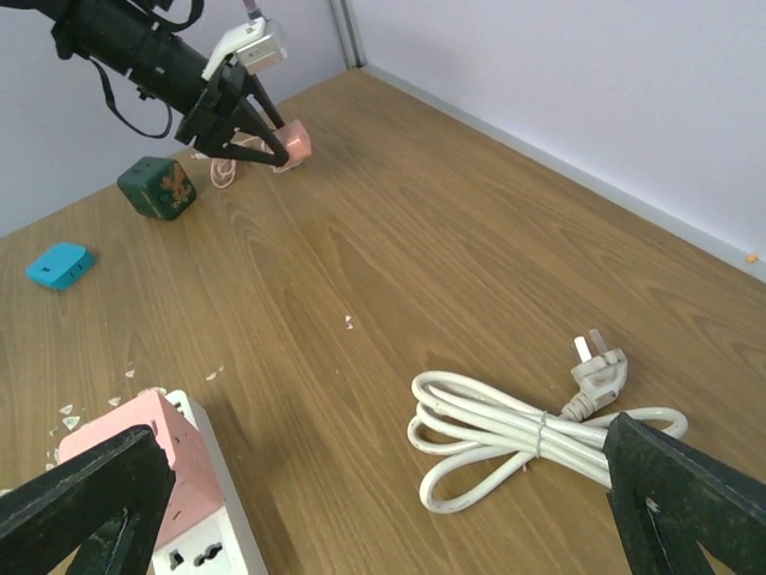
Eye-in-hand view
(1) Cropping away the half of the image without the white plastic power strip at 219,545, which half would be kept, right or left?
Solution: left
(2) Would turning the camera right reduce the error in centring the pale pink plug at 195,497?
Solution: no
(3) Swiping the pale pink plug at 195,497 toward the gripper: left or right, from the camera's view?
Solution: right
